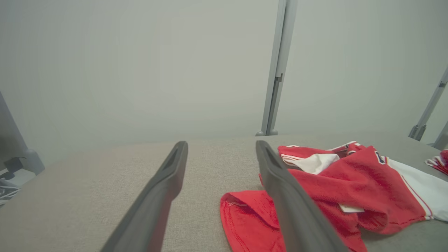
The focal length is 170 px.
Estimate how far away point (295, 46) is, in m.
0.684
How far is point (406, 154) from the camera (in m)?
0.425
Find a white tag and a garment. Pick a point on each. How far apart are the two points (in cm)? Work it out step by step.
White tag: pixel (347, 209), depth ≈ 21.0 cm
Garment: pixel (352, 177), depth ≈ 23.8 cm
Offset in the image plane ≈ 4.2 cm
Depth offset = 23.8 - 21.0 = 2.8 cm
Straight-line distance = sqrt(offset in the image plane^2 + depth offset^2) = sqrt(4.2^2 + 2.8^2) = 5.0 cm
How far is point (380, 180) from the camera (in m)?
0.246
